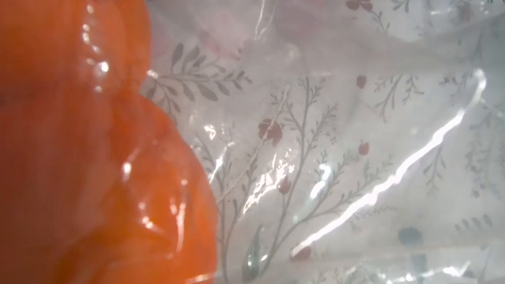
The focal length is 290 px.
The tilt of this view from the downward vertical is 21°.
